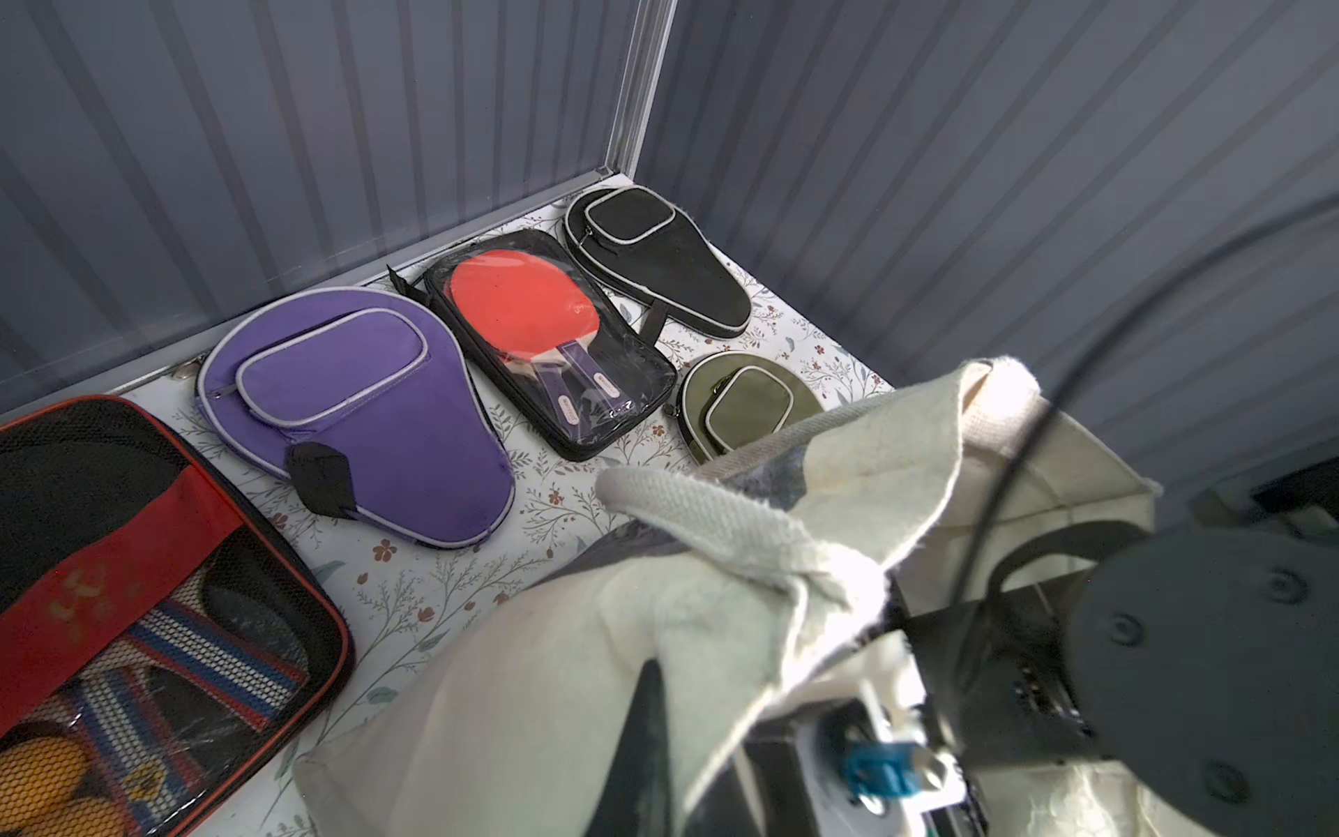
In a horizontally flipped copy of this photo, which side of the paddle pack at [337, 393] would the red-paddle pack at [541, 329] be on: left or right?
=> Left.
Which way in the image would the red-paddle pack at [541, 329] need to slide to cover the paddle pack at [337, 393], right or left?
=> Left.
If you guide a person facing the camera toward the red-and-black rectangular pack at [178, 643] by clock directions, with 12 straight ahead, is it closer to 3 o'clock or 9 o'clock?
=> 3 o'clock.
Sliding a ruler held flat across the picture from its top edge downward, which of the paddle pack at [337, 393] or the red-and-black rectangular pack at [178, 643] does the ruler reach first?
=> The paddle pack.
